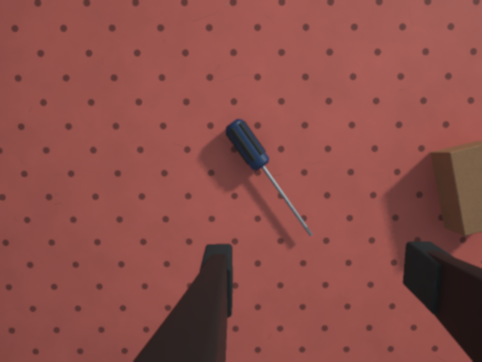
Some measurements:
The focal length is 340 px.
1. What does the arm have to do, in the gripper's frame, to bring its fingertips to the screwdriver near x=255, y=156? No need to be exact.
1 in to the left, 1 in up, 8 in forward
2. To line the hand up with pixel x=345, y=24, how far left or right, and how far up or down?
A. 3 in to the left, 6 in up
B. 3 in to the right, 6 in up
C. 3 in to the left, 6 in down
D. 3 in to the right, 6 in down
B. 3 in to the right, 6 in up
3. The box near x=459, y=187: left or right of the hand?
A. right
B. left
A. right
4. Report the distance the box near x=459, y=187 lies ahead of the fingertips along the gripper's heading.
A. 14 in
B. 7 in
C. 46 in
D. 25 in
B. 7 in
5. Looking at the image, is pixel x=38, y=180 situated on the gripper's left or right?
A. right
B. left
B. left
6. how far ahead along the gripper direction is pixel x=38, y=180
A. 9 in
B. 13 in
A. 9 in
7. How far in front of the end effector tip, along its axis, is pixel x=306, y=166?
A. 4 in
B. 9 in
C. 3 in
D. 6 in
B. 9 in
